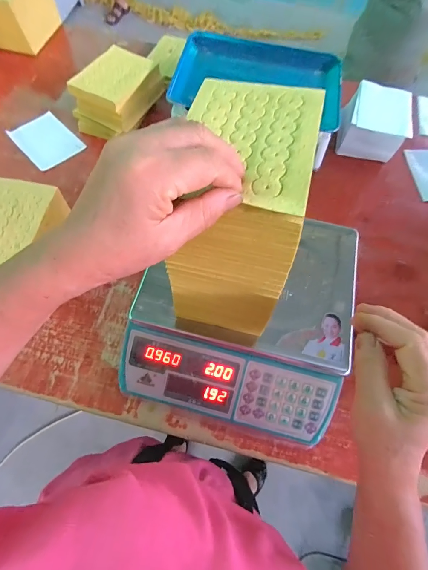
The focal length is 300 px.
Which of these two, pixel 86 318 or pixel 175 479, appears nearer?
pixel 175 479

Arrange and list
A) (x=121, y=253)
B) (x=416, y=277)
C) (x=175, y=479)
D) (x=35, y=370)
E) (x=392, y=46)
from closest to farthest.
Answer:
1. (x=121, y=253)
2. (x=175, y=479)
3. (x=35, y=370)
4. (x=416, y=277)
5. (x=392, y=46)

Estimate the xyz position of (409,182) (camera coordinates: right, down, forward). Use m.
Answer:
(0.418, -0.218, 0.642)

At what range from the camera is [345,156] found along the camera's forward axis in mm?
670

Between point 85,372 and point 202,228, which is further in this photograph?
point 85,372

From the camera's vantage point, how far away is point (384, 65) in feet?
6.480

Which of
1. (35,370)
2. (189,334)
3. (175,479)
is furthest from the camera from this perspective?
(35,370)

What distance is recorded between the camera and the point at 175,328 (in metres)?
0.418

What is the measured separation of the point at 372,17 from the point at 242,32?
88.7cm

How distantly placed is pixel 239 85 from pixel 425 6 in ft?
7.195

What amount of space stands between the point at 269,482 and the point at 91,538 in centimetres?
115.8

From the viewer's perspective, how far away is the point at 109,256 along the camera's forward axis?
18.3 centimetres

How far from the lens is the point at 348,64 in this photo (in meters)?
2.105

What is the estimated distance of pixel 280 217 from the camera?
21.3 centimetres

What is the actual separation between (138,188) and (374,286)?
513mm

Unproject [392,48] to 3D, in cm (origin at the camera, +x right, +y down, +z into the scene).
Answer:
(110.6, -146.8, 186.2)

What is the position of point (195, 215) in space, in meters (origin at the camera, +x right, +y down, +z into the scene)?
(-0.012, -0.045, 0.193)

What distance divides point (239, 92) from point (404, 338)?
26.1 cm

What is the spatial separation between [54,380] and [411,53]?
8.429 feet

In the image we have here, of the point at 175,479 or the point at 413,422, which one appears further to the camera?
the point at 175,479

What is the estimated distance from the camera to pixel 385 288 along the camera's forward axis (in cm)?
54.3

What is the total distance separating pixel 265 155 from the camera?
0.243 metres

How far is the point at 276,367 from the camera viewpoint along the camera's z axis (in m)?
0.399
